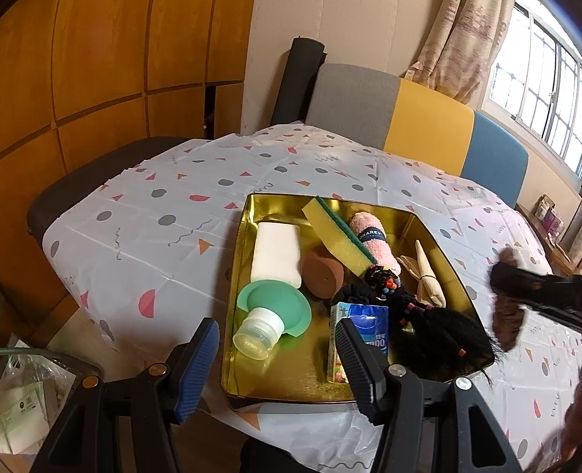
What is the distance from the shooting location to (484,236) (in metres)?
0.513

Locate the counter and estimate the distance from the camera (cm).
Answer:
(144,226), 32.9 cm

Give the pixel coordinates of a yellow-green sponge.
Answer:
[337, 234]

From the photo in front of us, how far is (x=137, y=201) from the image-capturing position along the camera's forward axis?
38.1cm

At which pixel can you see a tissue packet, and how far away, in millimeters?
(361, 321), 202 millimeters

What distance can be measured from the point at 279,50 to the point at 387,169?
1.061 m

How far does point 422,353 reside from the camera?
8.29 inches

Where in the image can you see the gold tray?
(243,282)

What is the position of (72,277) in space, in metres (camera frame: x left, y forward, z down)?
(0.313, 0.240, 0.051)

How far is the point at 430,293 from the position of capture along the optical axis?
0.252 meters

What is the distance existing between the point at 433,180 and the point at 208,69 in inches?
43.77

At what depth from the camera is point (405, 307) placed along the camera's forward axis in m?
0.236

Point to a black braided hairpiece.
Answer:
(432, 329)

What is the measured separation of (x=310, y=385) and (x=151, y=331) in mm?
168

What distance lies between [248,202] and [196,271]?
0.120 m

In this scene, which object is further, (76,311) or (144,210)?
(76,311)

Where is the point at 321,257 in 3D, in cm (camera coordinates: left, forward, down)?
(-3.3, 25.7, 2.2)

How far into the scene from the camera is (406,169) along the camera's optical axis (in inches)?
27.23

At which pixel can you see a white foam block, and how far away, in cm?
(276, 254), 28.8 cm

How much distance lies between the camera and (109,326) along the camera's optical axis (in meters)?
0.208

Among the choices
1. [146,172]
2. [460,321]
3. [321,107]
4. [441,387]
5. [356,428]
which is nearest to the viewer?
[441,387]

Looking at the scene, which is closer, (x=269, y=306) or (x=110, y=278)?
(x=269, y=306)

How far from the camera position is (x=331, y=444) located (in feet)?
0.502
